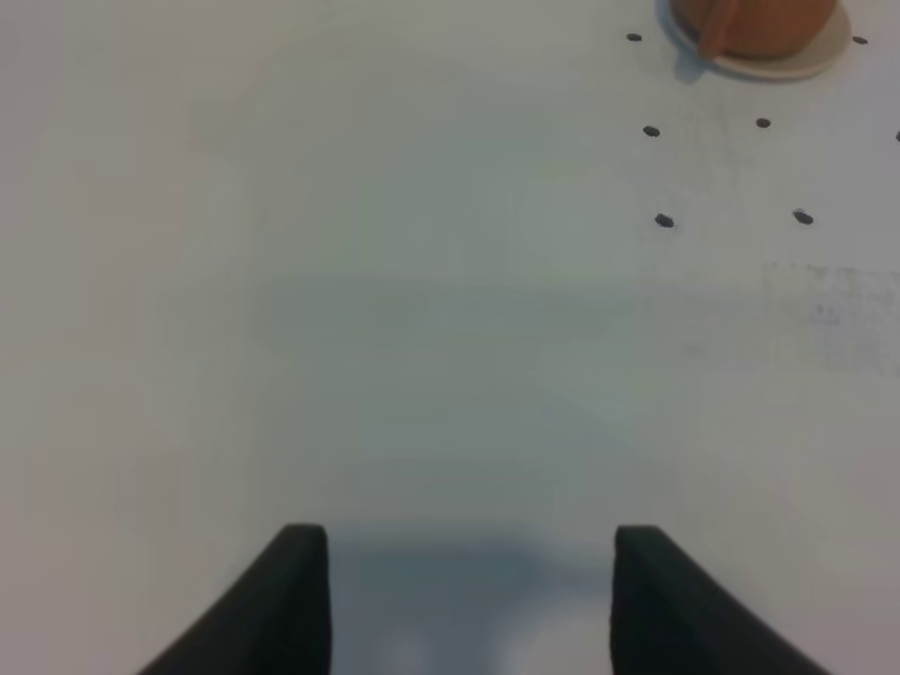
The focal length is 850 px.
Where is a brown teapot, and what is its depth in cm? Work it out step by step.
Position in the image: (754, 28)
Edge pixels: (689, 29), (821, 29)
Apparent span = 821 - 689 = 132 px
Physical span ≈ 7.0 cm
Depth = focal length · physical span / apparent span = 850 · 7.0 / 132 = 45.1 cm
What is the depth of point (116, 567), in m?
0.323
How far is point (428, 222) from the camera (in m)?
0.425
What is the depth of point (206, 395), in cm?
36.6
